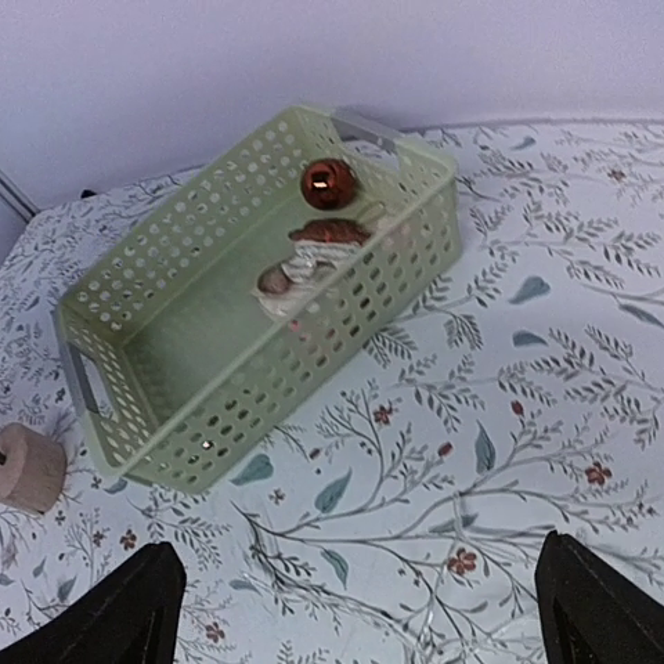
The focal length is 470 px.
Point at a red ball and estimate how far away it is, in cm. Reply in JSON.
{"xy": [328, 186], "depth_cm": 38.9}
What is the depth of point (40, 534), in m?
0.337
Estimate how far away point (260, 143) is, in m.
0.403
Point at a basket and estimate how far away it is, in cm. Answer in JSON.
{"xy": [184, 374], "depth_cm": 37.5}
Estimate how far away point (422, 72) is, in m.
0.419
